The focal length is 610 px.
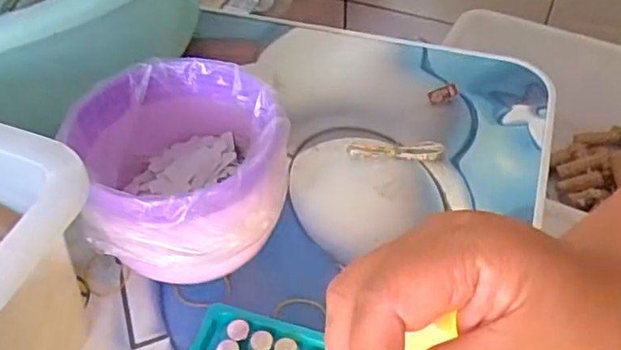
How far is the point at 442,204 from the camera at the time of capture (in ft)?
1.272

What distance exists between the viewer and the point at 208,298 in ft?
1.126

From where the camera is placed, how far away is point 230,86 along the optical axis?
353 mm

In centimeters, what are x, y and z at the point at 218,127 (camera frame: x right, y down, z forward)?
(-5.6, -2.9, 37.7)

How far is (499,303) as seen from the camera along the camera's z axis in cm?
20.3

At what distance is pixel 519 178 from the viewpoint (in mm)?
396

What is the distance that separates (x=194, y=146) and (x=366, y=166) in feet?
0.369

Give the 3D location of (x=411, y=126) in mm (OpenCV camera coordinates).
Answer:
(72, -34, 435)

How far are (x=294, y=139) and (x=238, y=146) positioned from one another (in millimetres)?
63

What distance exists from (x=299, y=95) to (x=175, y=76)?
124 mm

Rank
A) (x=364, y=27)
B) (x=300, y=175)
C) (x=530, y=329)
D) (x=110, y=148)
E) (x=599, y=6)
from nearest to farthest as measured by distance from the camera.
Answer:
(x=530, y=329)
(x=110, y=148)
(x=300, y=175)
(x=599, y=6)
(x=364, y=27)

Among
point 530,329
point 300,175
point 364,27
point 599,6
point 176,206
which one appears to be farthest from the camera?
point 364,27

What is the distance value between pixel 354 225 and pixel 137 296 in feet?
0.439

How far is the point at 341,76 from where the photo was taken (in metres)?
0.472

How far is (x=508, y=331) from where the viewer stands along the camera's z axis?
0.666 feet

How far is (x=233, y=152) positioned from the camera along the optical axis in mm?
366

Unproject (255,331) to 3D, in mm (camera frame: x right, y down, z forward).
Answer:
(-28, 80, 314)

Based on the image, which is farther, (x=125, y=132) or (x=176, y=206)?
(x=125, y=132)

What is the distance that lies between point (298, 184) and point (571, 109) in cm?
48.8

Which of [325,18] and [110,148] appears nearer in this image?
[110,148]

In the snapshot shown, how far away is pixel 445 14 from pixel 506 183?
2.798 ft

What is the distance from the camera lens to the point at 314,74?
1.559 ft

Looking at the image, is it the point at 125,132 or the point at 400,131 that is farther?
the point at 400,131
